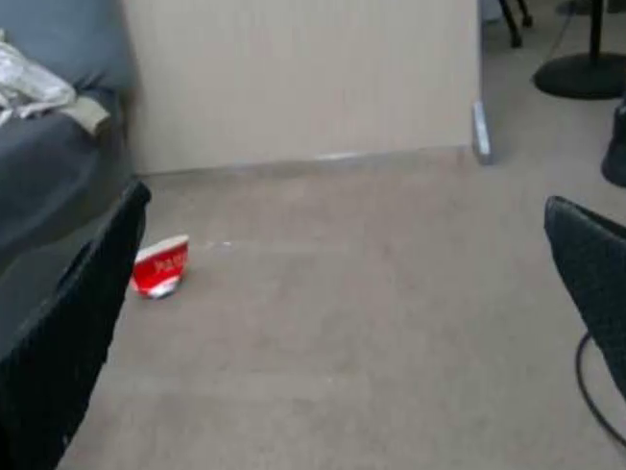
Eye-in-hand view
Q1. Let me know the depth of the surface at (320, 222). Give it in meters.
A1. Around 1.222m

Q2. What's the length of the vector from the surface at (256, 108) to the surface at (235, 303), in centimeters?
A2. Around 66.2cm

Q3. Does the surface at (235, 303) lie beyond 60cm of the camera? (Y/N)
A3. Y

